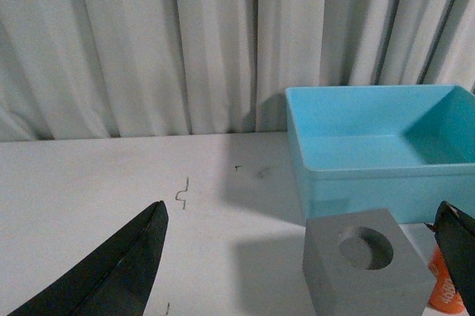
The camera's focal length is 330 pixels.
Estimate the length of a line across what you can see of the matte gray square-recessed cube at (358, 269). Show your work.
Actual size ~ 12.7 cm
Edges: (303, 269), (427, 269)
Size in the image = 427 - 303 = 124 px
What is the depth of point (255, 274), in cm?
37.8
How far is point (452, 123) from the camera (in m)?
0.597
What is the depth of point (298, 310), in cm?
34.0
